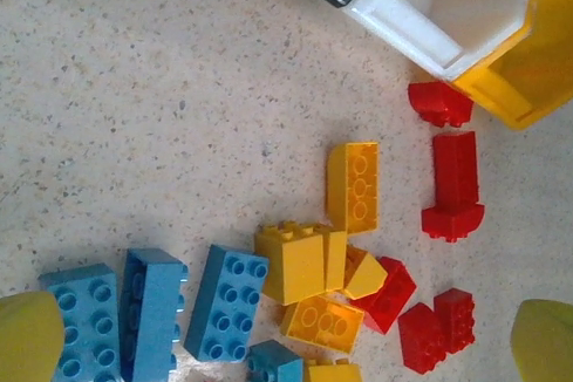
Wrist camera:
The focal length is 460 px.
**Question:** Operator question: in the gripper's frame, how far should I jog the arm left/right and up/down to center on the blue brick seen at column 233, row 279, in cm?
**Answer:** left: 3.0; down: 11.2

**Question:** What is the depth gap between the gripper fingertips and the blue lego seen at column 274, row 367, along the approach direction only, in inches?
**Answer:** 4.6

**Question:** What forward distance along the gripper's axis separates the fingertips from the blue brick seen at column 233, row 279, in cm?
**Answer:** 13.4

